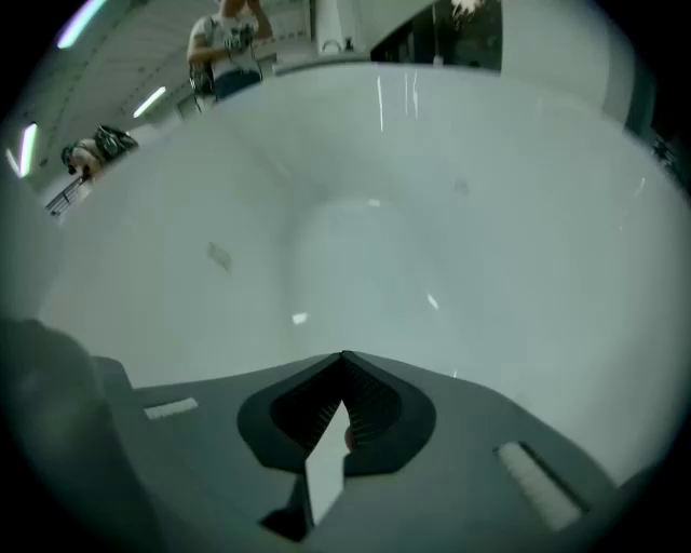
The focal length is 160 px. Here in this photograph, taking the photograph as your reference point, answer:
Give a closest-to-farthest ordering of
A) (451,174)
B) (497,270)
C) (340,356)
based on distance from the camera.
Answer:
(340,356) < (497,270) < (451,174)

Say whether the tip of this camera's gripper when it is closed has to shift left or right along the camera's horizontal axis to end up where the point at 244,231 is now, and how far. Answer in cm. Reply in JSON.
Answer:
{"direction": "left", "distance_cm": 23.5}

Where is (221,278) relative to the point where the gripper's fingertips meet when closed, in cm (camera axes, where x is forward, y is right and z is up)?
(14.8, -21.6, 5.2)

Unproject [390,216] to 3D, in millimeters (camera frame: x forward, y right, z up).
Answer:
(486, 138, 191)

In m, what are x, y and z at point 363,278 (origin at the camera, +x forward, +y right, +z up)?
(0.394, 0.042, -0.001)

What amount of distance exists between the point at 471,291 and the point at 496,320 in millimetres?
75

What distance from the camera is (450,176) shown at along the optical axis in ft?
0.965

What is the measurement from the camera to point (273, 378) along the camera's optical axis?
0.231 feet

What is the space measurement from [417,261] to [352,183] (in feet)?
1.408

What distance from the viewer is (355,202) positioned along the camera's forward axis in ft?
1.874

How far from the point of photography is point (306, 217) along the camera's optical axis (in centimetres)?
55.8

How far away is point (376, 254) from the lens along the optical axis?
0.422 metres

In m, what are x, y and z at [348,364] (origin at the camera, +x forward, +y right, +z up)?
(0.095, 0.001, -0.054)

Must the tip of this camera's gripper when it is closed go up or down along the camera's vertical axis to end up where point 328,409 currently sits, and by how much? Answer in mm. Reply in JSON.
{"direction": "down", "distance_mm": 31}

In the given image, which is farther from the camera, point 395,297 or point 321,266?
point 321,266

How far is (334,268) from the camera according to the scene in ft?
1.401

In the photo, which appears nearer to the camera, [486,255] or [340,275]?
[486,255]

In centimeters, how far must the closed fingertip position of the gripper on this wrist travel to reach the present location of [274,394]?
5.4

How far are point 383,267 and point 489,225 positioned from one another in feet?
0.796

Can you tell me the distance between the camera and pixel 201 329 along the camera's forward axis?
192mm

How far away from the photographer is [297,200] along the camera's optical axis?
58.5cm

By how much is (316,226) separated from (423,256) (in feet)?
1.139

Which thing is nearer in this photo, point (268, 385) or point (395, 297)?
point (268, 385)

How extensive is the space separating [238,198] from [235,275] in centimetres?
21.9

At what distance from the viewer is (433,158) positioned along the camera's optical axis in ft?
1.068

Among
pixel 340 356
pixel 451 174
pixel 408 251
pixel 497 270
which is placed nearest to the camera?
pixel 340 356

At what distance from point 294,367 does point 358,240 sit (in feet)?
1.365
